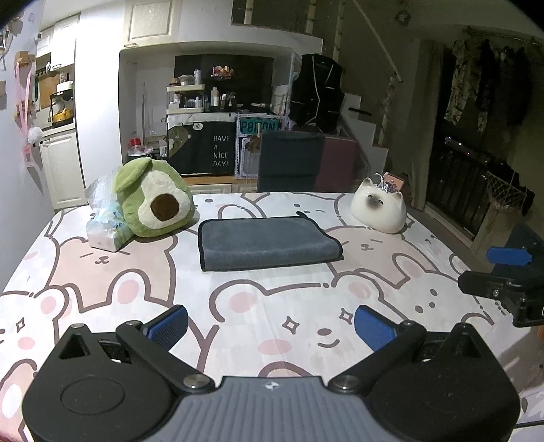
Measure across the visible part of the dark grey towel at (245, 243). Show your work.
Physical size ~ 29.1 cm
Opposite edges: (198, 247), (330, 236)
Apparent size = sqrt((330 - 198)**2 + (247 - 236)**2) = 132 px
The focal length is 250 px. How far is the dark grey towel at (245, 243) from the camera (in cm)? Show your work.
Distance = focal length * physical size / apparent size = 250 * 29.1 / 132 = 55.1 cm
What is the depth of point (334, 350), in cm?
34.6
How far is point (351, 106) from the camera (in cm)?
193.1
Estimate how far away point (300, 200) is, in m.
0.756
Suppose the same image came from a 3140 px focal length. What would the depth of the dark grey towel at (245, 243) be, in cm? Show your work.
Distance = focal length * physical size / apparent size = 3140 * 29.1 / 132 = 692.2 cm
